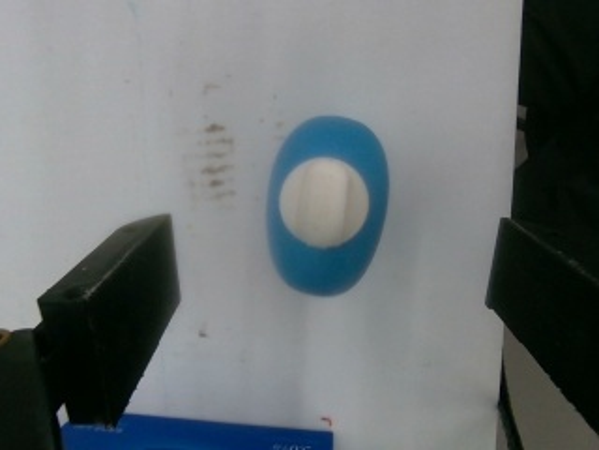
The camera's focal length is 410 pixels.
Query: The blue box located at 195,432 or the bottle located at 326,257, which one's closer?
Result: That would be the bottle.
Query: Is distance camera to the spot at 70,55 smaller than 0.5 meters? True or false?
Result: True
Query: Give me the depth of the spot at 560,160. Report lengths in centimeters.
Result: That's 45.3 centimeters.
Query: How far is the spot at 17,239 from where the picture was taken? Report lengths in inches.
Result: I'd say 14.7 inches.
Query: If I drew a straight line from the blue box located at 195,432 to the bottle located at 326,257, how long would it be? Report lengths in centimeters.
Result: Looks like 28.0 centimeters.
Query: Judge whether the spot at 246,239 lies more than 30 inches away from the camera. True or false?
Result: False
